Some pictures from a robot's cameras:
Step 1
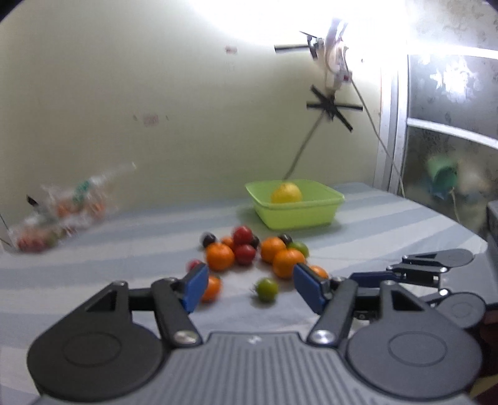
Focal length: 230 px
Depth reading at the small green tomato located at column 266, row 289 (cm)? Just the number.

24.5

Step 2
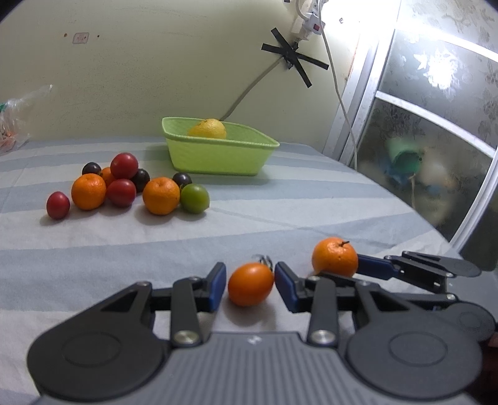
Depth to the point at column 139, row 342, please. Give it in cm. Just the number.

5.3

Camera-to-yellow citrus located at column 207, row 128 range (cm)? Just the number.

33.0

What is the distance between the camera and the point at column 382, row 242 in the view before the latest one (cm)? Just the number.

36.9

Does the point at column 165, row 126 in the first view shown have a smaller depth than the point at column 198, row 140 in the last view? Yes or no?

No

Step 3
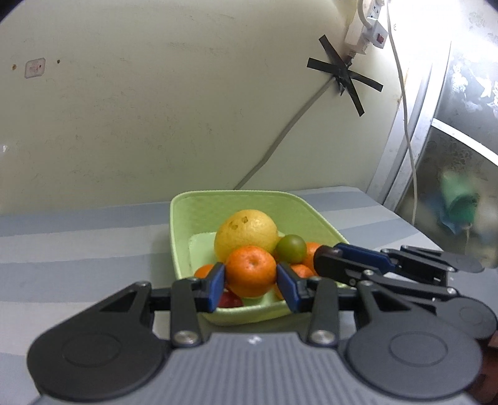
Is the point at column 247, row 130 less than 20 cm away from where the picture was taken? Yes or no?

No

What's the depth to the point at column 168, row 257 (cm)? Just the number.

24.1

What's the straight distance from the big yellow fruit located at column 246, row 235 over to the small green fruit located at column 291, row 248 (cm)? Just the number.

4.4

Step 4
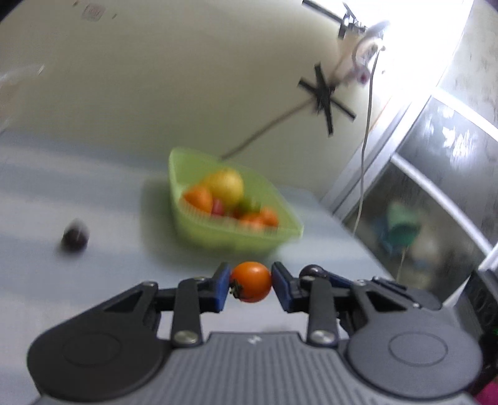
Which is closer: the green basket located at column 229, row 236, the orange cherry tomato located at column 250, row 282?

orange cherry tomato

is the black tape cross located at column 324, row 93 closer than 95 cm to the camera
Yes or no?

Yes

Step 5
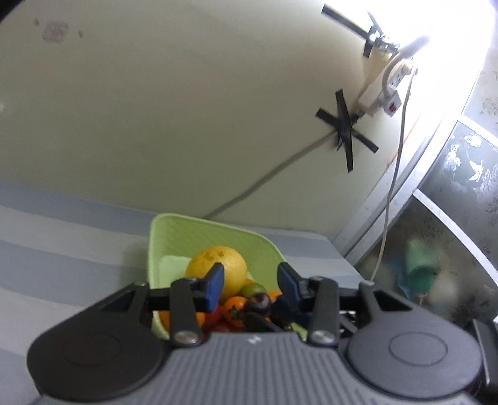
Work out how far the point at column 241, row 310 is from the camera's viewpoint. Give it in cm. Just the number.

18.6

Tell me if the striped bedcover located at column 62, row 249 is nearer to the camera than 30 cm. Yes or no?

Yes

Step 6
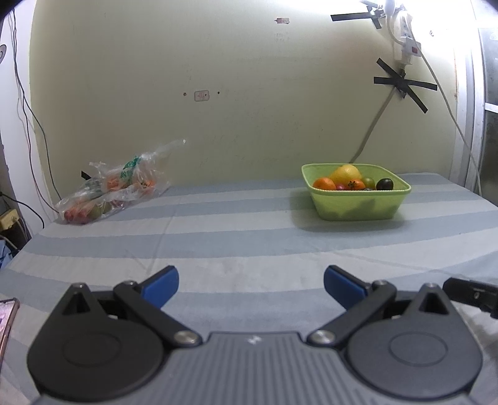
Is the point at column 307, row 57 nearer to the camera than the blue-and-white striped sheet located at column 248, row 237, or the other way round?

blue-and-white striped sheet located at column 248, row 237

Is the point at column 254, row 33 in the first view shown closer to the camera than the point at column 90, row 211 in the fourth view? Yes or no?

No

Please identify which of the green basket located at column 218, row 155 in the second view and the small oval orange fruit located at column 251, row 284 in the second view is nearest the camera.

small oval orange fruit

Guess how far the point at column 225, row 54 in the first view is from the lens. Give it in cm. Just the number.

46.6

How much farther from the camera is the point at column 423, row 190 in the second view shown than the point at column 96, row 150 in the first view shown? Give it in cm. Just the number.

9.9

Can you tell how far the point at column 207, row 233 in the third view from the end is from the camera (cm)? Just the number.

23.5

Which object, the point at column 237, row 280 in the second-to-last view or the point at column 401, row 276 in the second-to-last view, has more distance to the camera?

point at column 401, row 276 in the second-to-last view

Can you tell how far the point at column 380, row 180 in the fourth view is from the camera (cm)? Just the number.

65.4

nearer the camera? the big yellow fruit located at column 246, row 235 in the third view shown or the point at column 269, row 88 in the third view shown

big yellow fruit located at column 246, row 235 in the third view shown

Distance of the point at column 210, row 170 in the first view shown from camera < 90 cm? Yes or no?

Yes

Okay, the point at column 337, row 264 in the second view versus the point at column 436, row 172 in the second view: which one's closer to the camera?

point at column 337, row 264 in the second view

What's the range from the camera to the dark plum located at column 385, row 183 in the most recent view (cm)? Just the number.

31.6

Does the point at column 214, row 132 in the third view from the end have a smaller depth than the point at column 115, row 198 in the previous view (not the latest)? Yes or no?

No

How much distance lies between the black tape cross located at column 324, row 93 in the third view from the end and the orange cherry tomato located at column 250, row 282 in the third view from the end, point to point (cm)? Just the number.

48.6

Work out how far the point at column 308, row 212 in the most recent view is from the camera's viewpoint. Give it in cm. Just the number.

37.2

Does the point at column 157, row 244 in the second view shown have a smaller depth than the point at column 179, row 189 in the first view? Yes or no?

Yes

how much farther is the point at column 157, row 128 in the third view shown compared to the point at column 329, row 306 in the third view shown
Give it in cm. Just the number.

20.7

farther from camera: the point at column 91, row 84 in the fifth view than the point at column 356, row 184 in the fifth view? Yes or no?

No

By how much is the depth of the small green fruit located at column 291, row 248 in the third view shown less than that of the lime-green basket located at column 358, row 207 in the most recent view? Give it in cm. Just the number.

10.2

